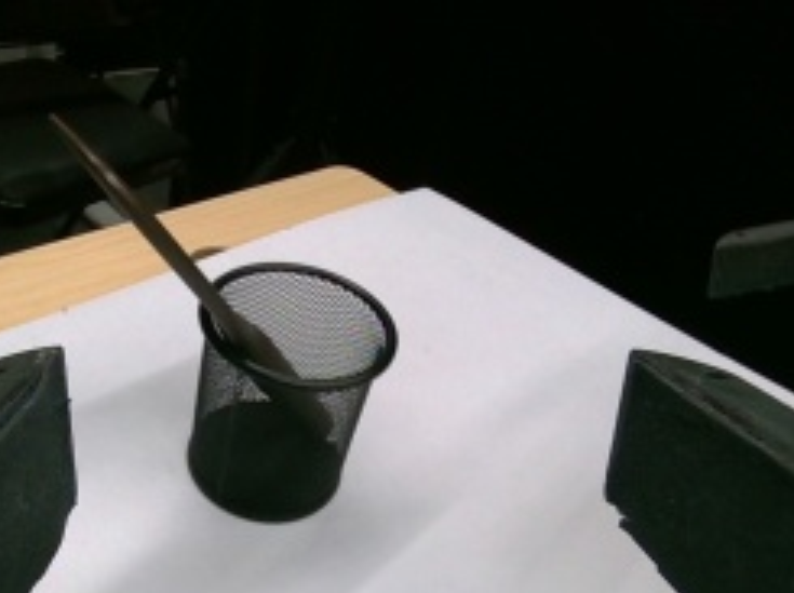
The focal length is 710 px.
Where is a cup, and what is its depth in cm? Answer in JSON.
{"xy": [277, 416], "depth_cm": 30.5}
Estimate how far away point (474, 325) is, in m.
0.52
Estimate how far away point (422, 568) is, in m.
0.35
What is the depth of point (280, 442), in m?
0.32
